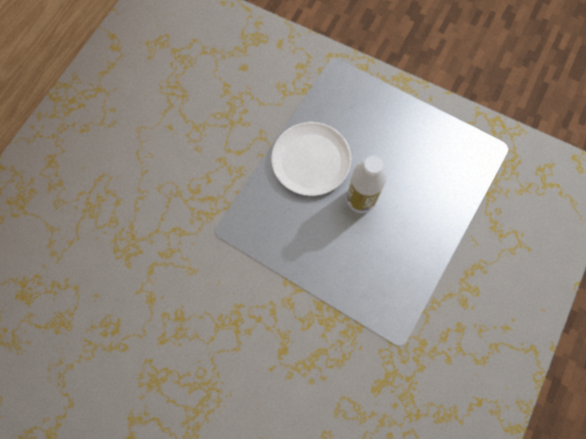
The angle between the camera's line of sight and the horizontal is 74°.
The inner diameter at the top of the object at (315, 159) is 15 centimeters.
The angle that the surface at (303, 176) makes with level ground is 0°.
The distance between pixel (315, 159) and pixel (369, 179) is 20 centimeters.
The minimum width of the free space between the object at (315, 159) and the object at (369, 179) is 2 centimeters.
